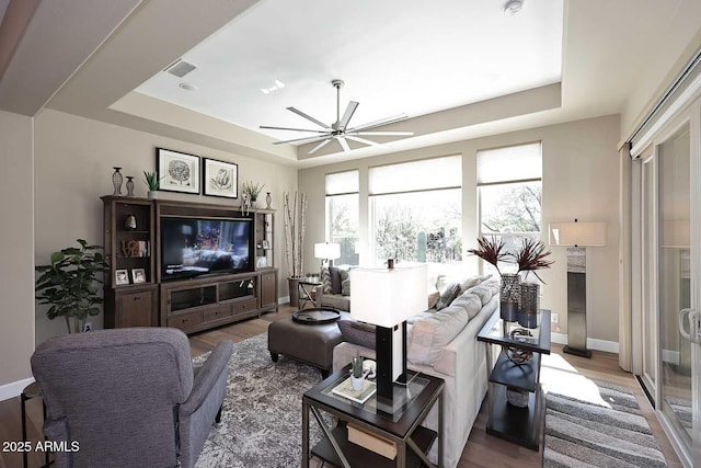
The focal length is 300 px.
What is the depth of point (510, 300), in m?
2.39
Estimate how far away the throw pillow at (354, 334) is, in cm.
222.1
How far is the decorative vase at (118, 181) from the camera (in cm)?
376.2
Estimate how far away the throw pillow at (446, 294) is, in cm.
375.9
